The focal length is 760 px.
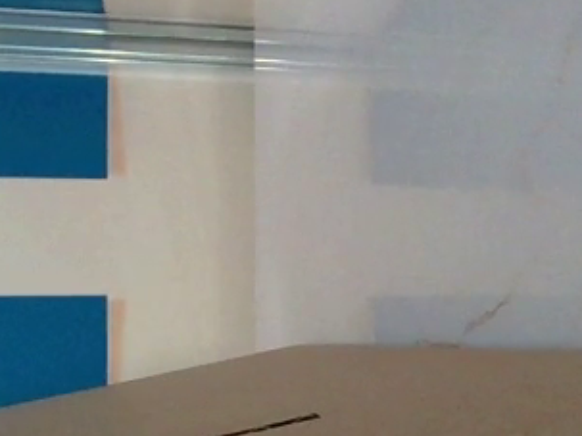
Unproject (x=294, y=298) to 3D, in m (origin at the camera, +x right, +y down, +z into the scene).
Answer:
(0.002, 0.048, 0.441)

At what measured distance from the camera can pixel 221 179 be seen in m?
0.727

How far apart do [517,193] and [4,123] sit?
633 millimetres

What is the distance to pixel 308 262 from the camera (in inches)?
15.76

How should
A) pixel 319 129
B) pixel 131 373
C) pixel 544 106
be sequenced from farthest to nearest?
pixel 131 373
pixel 319 129
pixel 544 106

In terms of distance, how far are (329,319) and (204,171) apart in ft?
1.328

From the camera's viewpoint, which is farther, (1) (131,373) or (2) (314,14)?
(1) (131,373)

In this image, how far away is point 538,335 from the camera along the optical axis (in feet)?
0.487

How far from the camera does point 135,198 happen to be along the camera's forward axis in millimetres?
712

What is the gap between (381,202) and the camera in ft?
0.869

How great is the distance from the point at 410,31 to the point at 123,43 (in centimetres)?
52.9

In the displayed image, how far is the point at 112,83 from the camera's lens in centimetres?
73.1

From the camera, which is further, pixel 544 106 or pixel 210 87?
pixel 210 87

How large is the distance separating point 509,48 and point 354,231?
0.465ft

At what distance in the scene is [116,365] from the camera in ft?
2.227

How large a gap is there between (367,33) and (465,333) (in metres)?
0.143

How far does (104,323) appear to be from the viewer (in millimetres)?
685

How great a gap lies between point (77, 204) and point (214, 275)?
5.52 inches

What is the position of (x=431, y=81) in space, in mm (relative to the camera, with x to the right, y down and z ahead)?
(40, -38, 217)

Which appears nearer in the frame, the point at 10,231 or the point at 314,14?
the point at 314,14

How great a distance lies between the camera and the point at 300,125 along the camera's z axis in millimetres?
431

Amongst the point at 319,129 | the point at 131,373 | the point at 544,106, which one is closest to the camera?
the point at 544,106

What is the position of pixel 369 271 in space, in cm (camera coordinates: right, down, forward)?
(2.9, 2.0, 27.7)
